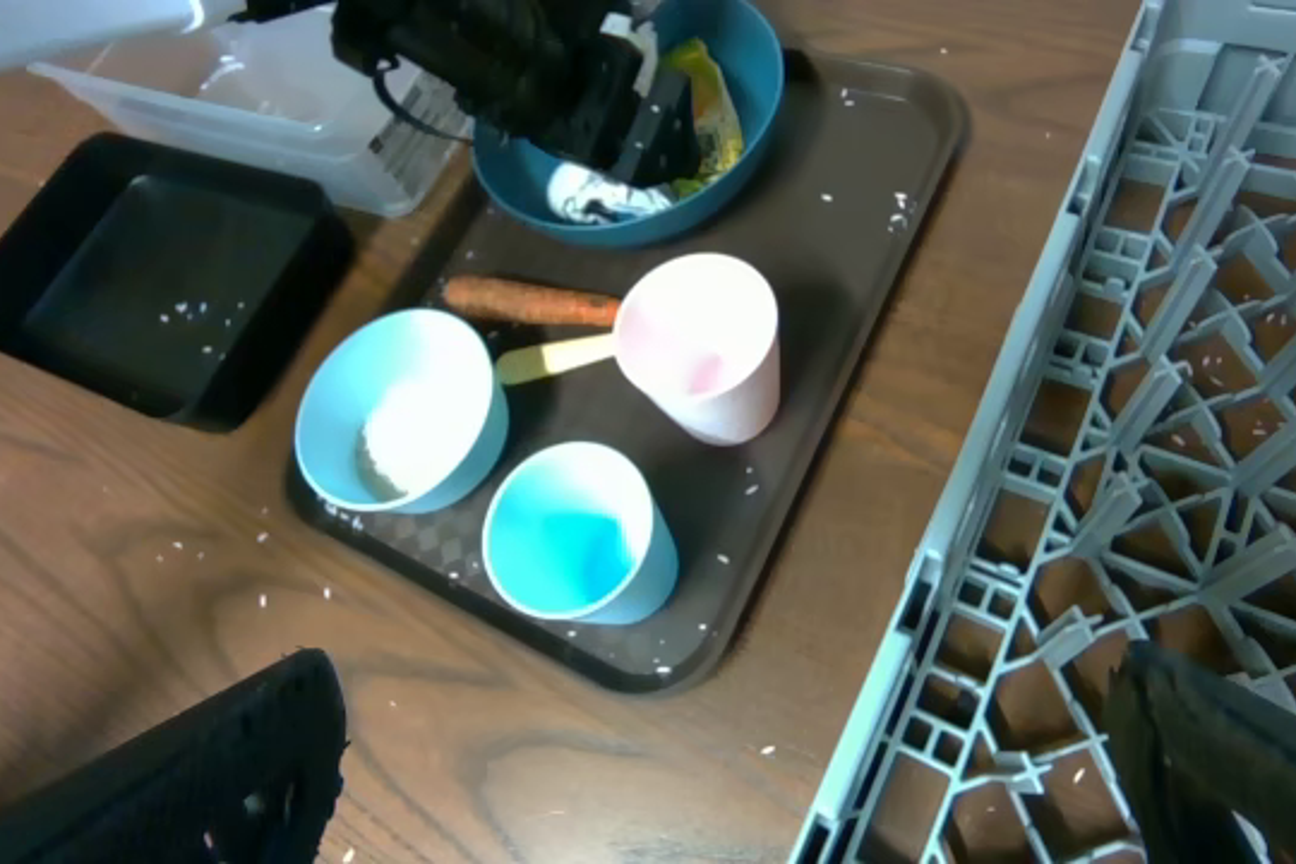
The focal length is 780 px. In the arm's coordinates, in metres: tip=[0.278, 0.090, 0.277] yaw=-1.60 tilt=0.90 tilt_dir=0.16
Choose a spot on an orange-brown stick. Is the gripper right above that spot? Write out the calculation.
Orange-brown stick: pixel (486, 298)
Going straight down, the gripper lands at: (837, 769)
Gap right in the image ≈ -0.198 m
Gap up in the image ≈ 0.260 m
Image right, in the arm's axes = (cos(yaw), sin(yaw)) = (cos(-1.60), sin(-1.60)) = (-0.029, -1.000)
Image up, in the arm's axes = (-sin(yaw), cos(yaw)) = (1.000, -0.029)
Move = gap right × image right + gap up × image up = -0.198 × (-0.029, -1.000) + 0.260 × (1.000, -0.029) = (0.266, 0.190) m
New position = tip + move = (0.278, 0.090) + (0.266, 0.190) = (0.544, 0.280) m
Distance to move = √(0.266² + 0.190²) = 0.327 m
Lined up (within 0.02 m)? 0.327 ≥ 0.02, so no
